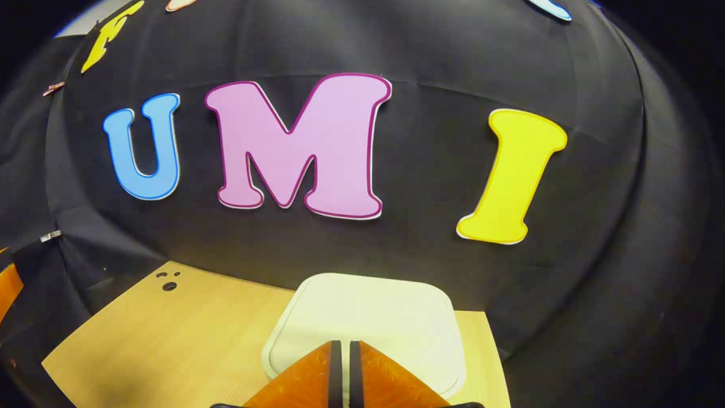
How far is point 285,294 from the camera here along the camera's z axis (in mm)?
675

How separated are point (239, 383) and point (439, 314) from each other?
42.6 centimetres

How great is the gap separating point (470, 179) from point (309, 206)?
30.3 cm

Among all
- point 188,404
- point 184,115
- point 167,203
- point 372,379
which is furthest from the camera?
point 167,203

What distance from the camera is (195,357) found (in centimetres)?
38.6

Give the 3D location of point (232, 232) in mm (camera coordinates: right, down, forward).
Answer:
(-311, 70, 564)

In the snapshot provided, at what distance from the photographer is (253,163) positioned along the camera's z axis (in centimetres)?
45.9

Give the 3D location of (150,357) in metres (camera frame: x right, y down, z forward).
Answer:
(-0.494, 0.385, 0.334)

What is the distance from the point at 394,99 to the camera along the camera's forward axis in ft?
1.26

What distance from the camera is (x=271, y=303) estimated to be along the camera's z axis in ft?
2.06

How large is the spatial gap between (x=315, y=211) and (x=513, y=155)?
386mm

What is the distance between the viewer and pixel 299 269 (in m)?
0.61

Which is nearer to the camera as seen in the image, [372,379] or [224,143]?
[372,379]

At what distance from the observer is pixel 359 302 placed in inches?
11.53

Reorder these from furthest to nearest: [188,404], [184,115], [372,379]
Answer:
[184,115]
[188,404]
[372,379]

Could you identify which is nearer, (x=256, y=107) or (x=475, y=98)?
(x=475, y=98)

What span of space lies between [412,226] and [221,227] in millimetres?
441

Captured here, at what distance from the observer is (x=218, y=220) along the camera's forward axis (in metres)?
0.54

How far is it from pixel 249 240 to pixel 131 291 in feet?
1.78

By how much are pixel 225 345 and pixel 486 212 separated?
25.55 inches

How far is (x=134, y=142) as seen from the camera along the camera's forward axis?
42.8 centimetres

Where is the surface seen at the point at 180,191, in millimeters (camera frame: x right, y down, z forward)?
(-429, -50, 505)
